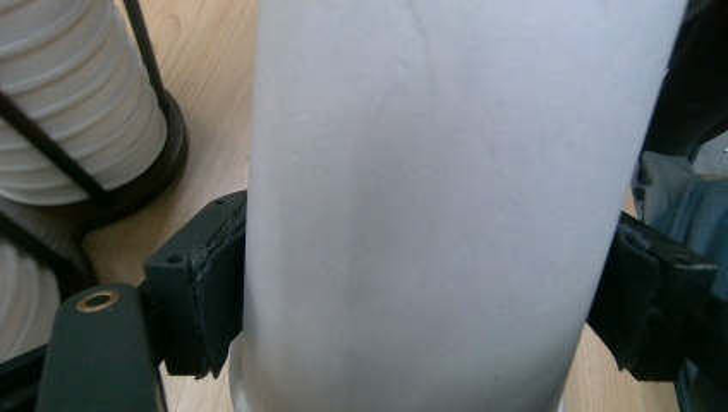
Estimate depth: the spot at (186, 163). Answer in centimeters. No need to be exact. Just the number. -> 22
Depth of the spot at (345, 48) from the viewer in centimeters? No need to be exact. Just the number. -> 4
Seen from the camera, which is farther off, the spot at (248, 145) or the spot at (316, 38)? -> spot at (248, 145)
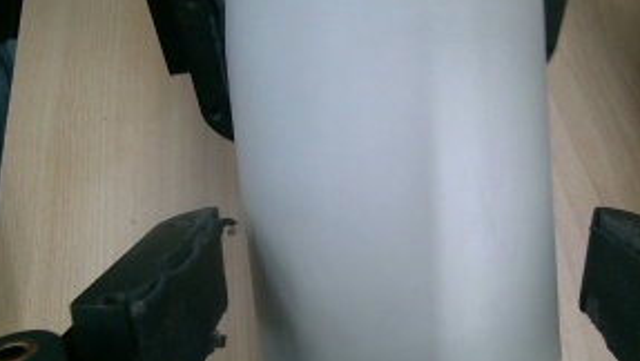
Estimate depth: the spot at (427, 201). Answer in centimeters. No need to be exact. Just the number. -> 8
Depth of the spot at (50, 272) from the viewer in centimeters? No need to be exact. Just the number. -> 20
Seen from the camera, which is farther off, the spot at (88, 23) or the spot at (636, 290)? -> spot at (88, 23)
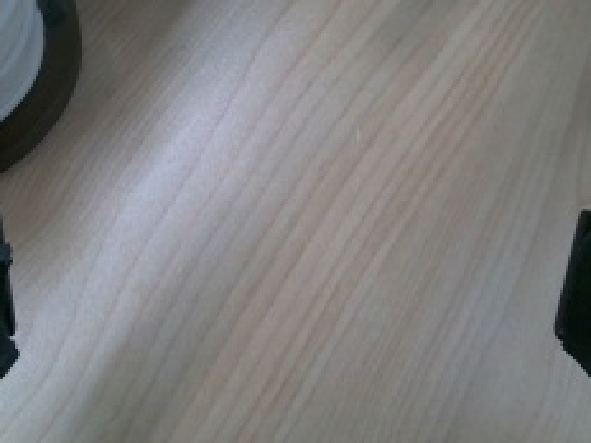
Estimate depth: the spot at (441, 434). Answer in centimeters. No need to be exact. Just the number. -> 17
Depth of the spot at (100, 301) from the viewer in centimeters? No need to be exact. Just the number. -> 16
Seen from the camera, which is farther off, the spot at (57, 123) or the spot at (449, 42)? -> spot at (449, 42)
